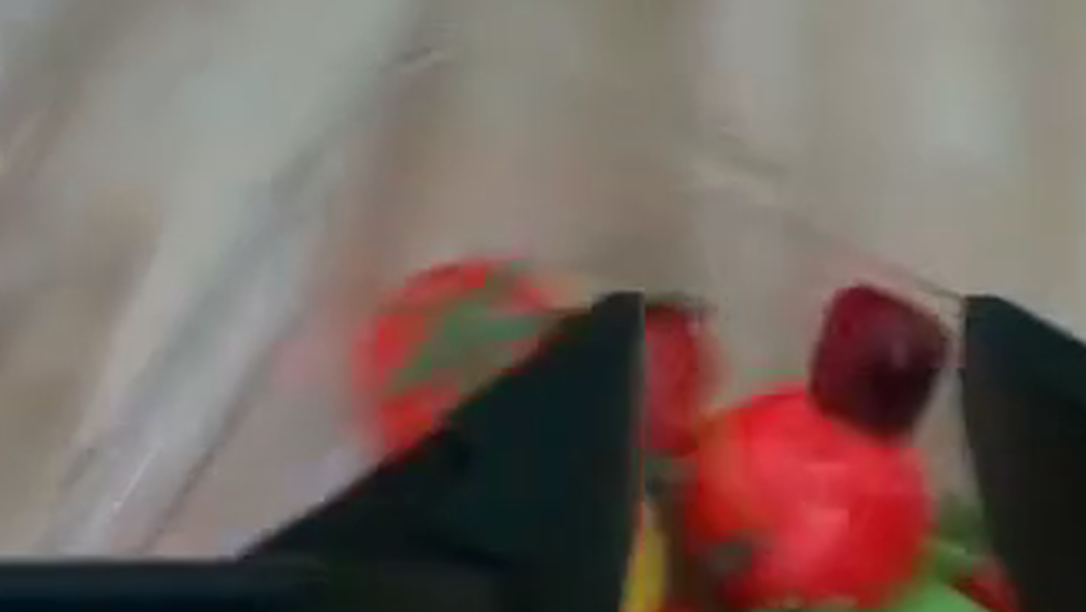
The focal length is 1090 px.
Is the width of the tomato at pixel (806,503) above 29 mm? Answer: yes
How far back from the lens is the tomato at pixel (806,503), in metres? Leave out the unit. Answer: 0.246
